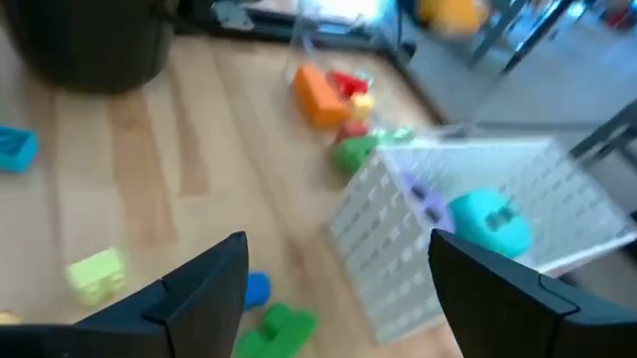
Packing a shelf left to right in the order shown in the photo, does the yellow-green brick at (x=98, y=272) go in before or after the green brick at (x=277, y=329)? before
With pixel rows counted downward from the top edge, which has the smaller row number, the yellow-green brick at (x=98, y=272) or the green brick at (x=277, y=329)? the yellow-green brick
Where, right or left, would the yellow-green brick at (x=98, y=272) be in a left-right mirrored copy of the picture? right
